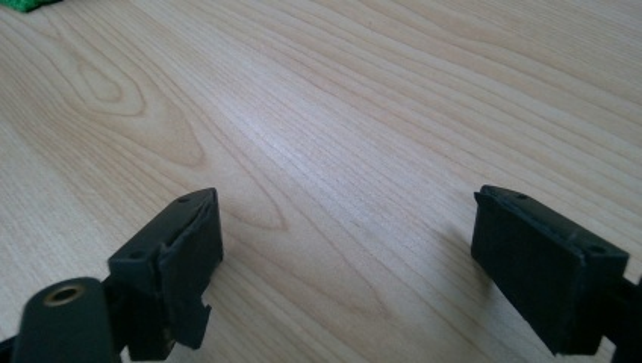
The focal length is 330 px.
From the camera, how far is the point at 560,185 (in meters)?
0.119

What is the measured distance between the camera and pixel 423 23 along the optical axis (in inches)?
6.29

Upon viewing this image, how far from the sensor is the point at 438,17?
0.533 feet

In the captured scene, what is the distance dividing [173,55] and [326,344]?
0.136 meters

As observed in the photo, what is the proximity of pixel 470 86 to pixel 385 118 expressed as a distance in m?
0.042

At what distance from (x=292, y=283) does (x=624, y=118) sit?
0.148m

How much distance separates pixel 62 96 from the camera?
136mm

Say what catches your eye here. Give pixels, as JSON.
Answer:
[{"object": "striped knit garment", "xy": [21, 5]}]

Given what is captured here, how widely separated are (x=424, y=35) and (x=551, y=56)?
58 mm

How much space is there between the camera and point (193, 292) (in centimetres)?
7.1

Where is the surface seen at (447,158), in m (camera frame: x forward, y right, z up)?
(0.124, 0.048, 0.009)

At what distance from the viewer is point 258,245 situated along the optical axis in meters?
0.107

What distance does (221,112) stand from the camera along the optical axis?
0.435ft

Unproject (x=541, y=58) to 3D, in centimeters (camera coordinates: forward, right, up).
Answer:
(14.9, 10.1, 5.6)

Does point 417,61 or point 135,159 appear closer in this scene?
point 135,159

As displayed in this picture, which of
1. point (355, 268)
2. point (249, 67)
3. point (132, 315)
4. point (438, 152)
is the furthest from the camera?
point (249, 67)

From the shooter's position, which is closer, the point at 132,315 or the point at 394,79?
the point at 132,315

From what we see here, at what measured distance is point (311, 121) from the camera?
5.15 inches
